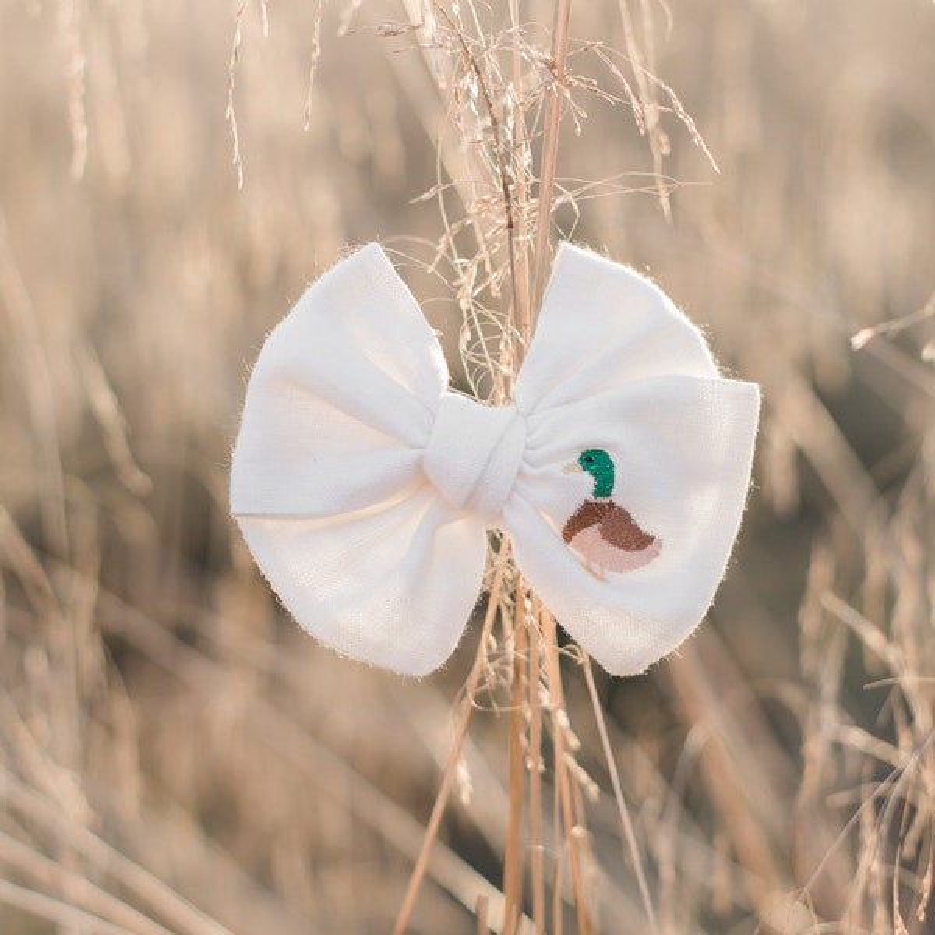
23 centimetres of clearance, enough for the white fabric bow near (469,468)? yes
Give the depth of the white fabric bow near (469,468) relative to the camera. No need to be exact. Spell it out. forty-two centimetres
